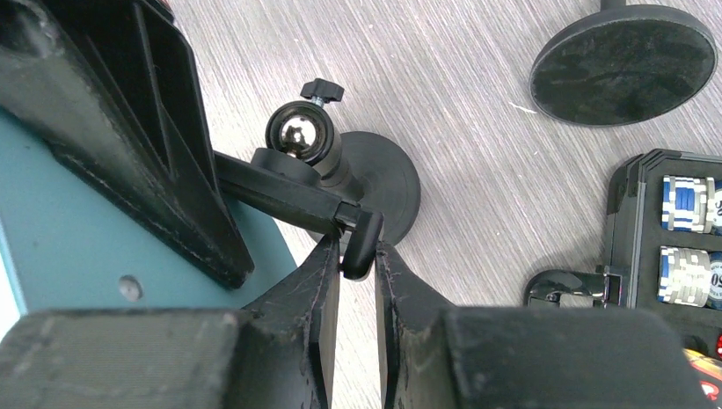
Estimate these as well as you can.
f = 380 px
Q1. need distance point <284, 194> to point <109, 59>
In millimetres, please.
A1. Around 61mm

Q2. Give me the depth of point <269, 10>. In millimetres, please.
A2. Around 374mm

Q3. Need the farther of point <572, 146> and point <284, 194> from the camera.
A3. Point <572, 146>

Q4. how far away is point <681, 283> from the camera in this shot
In millimetres, please.
A4. Around 252mm

Q5. In this picture, how far from the camera is point <249, 290> in millimetres?
A5. Around 124mm

